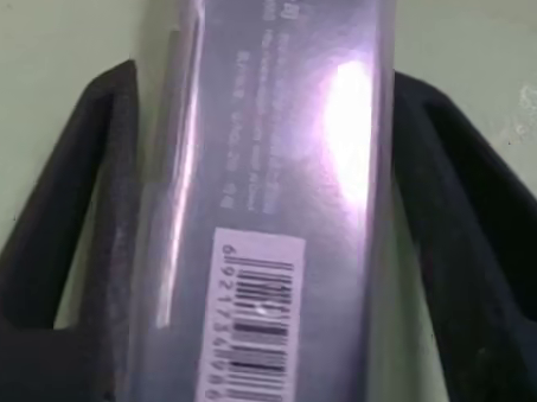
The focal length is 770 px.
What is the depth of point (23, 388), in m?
0.08
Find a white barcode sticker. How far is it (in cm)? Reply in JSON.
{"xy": [249, 349], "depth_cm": 10.9}
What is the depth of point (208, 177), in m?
0.12
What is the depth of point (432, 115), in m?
0.12
